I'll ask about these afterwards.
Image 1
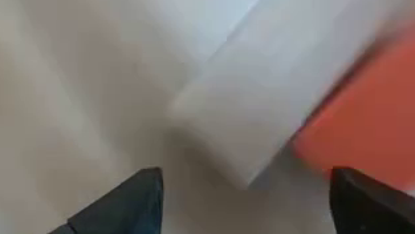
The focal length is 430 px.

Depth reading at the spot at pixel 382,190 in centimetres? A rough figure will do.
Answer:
9
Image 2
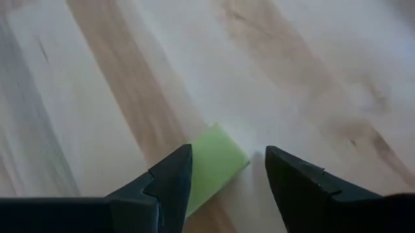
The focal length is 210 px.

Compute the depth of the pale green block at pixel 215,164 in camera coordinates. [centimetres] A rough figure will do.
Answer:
11
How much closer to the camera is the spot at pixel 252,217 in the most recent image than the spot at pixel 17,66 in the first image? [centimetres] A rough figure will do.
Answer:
3
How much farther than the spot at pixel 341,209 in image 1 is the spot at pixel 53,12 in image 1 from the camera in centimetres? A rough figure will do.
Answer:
4
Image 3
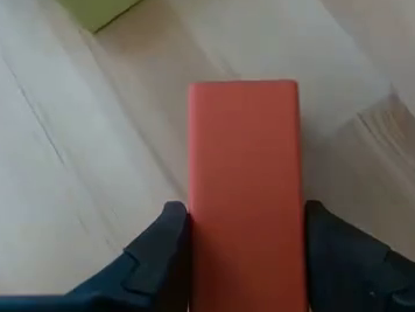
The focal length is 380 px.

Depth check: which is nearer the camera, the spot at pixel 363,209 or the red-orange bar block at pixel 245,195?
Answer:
red-orange bar block at pixel 245,195
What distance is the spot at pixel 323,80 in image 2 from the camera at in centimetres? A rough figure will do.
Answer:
13
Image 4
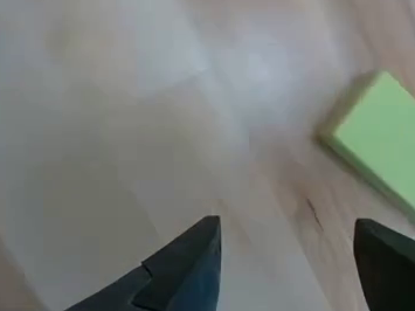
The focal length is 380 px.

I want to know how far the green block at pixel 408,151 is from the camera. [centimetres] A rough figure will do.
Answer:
13
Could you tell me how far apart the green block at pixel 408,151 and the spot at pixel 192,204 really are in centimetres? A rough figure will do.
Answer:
8
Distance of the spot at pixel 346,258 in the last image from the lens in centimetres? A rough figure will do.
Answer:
14
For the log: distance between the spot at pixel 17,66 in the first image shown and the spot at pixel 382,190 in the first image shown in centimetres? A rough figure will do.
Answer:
12
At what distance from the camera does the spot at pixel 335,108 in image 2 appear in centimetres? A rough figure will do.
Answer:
13
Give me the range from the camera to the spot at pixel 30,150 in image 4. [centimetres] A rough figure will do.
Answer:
13
